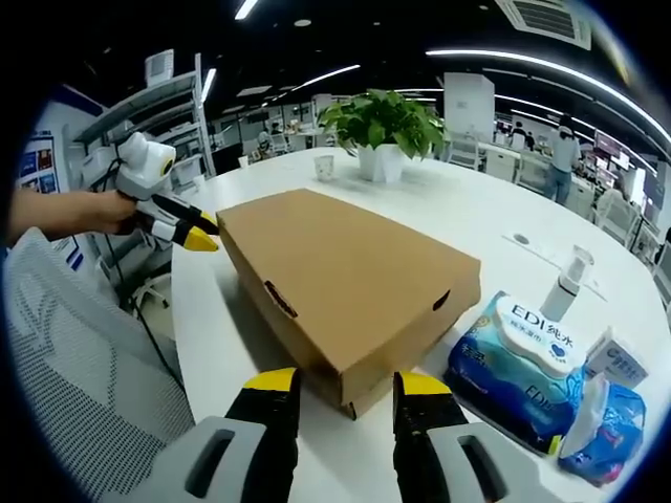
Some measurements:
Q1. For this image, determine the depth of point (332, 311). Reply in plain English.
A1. The camera is separated from point (332, 311) by 12.2 centimetres.

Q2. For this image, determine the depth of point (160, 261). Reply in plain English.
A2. The camera is separated from point (160, 261) by 162.3 centimetres.

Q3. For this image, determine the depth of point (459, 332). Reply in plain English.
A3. The camera is separated from point (459, 332) by 21.7 centimetres.

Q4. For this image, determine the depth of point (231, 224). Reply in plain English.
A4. The camera is separated from point (231, 224) by 22.5 centimetres.

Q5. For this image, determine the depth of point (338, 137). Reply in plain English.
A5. The camera is separated from point (338, 137) by 65.6 centimetres.

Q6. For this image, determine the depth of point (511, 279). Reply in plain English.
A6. The camera is separated from point (511, 279) by 27.4 centimetres.

